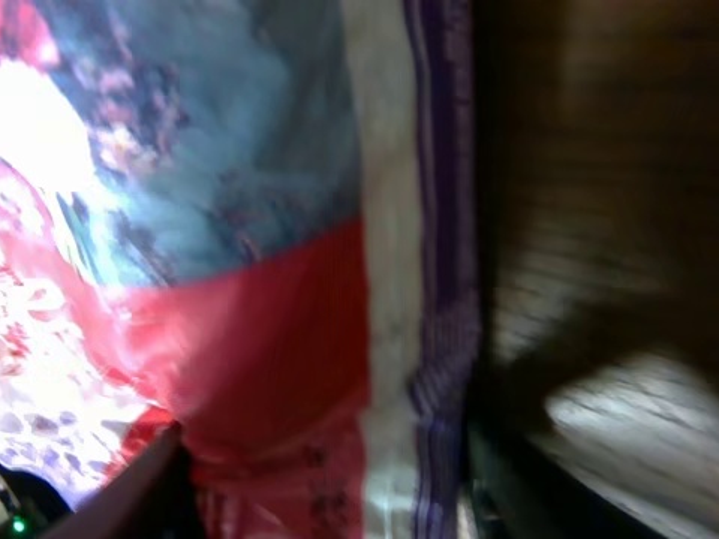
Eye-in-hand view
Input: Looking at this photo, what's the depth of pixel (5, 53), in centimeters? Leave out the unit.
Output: 6.3
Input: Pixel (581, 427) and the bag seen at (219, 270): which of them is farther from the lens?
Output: pixel (581, 427)
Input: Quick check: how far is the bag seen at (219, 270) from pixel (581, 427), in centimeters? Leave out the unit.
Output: 6.5
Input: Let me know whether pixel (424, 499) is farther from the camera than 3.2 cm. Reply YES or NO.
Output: YES
